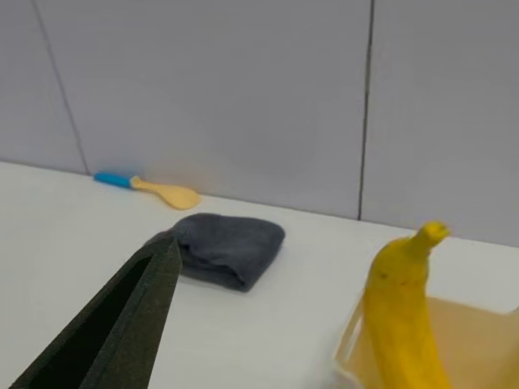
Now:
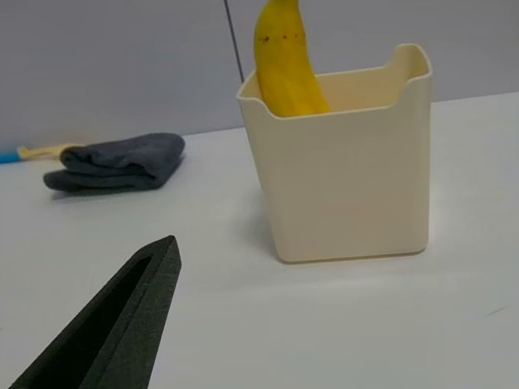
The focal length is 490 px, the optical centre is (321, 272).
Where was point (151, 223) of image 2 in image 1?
[227, 344]
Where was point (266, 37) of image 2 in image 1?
[384, 275]
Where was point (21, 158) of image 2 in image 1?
[133, 187]
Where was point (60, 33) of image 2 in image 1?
[196, 89]
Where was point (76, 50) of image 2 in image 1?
[207, 106]
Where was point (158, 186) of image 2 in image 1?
[245, 289]
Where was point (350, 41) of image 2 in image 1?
[486, 172]
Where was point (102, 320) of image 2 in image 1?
on the gripper
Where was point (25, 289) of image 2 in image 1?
out of view
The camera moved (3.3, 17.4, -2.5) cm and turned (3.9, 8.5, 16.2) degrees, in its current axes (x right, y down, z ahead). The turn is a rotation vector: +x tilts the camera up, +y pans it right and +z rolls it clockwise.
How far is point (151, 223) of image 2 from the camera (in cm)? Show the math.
Same point in image 1: (227, 344)
Lens distortion: small
Without the rotation = (227, 344) rotated by (-3.9, -8.5, -16.2) degrees = (178, 417)
Shift in y = 417 - 223 = 194 px
Pixels from centre = 417 - 272 = 145 px
Depth = (focal length · move down - pixels from centre · move ahead) / shift = (490 · 17.4 - 145 · (-2.5)) / 194 = (8526 - (-362.5)) / 194 = 8888.5 / 194 = 45.8 cm
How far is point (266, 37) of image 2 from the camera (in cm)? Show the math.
Same point in image 1: (384, 275)
Lens distortion: small
Without the rotation = (384, 275) rotated by (-3.9, -8.5, -16.2) degrees = (315, 300)
Shift in y = 300 - 37 = 263 px
Pixels from centre = 300 - 272 = 28 px
Depth = (focal length · move down - pixels from centre · move ahead) / shift = (490 · 17.4 - 28 · (-2.5)) / 263 = (8526 - (-70)) / 263 = 8596 / 263 = 32.7 cm
